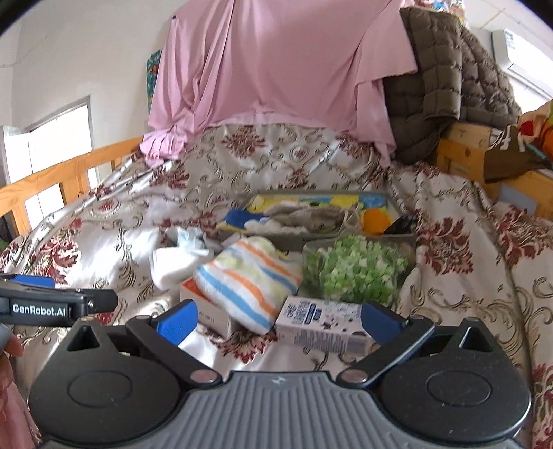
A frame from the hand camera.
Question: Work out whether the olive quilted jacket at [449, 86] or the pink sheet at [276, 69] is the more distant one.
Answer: pink sheet

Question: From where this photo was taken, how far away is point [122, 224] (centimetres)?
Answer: 43.5

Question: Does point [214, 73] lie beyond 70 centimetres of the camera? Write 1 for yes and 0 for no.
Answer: 1

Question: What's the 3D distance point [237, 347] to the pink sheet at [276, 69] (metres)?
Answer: 1.134

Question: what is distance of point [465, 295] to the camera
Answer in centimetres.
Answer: 29.0

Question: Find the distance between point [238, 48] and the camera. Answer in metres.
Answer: 0.940

